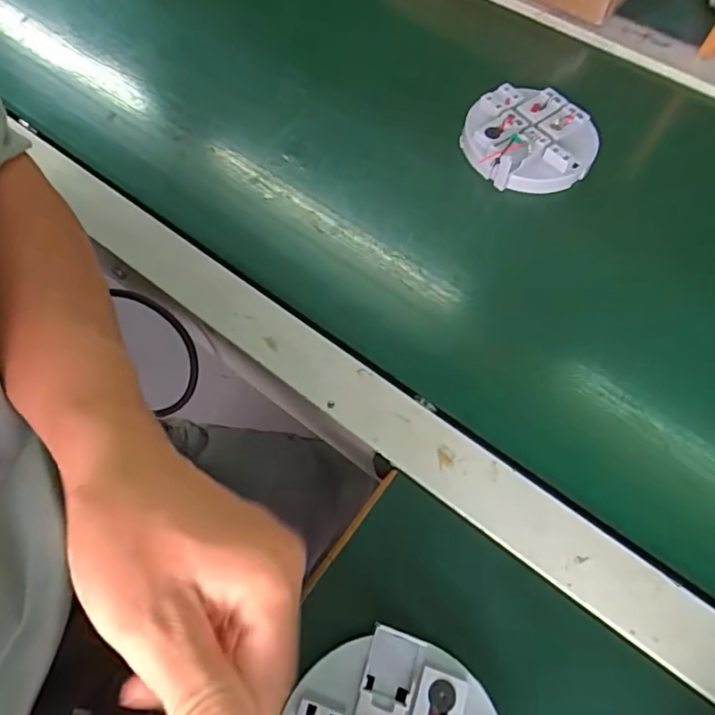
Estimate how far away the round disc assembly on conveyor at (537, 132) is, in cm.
40.1
